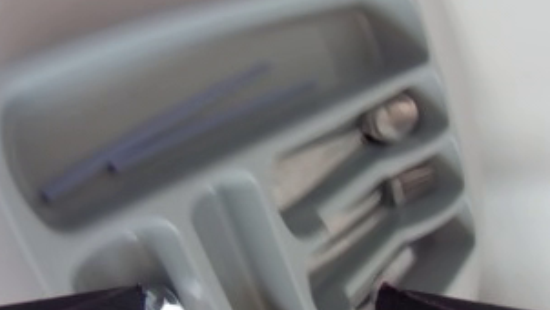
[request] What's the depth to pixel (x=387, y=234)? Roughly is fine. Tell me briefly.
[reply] 13 inches, roughly.
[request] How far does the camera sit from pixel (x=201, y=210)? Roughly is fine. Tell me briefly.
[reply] I'd estimate 9 inches.
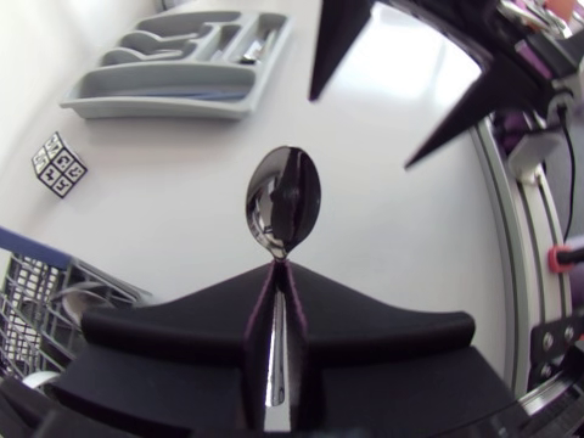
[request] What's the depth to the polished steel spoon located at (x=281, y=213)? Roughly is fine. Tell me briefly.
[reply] 4 inches, roughly.
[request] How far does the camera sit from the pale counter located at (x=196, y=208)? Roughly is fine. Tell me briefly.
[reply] I'd estimate 11 inches.
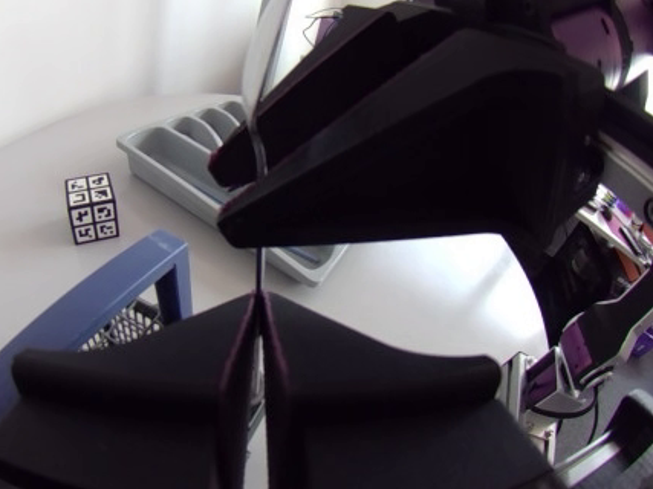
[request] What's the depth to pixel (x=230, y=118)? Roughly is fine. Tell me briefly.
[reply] 23 inches, roughly.
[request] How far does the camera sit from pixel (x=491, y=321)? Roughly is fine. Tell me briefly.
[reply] I'd estimate 19 inches.
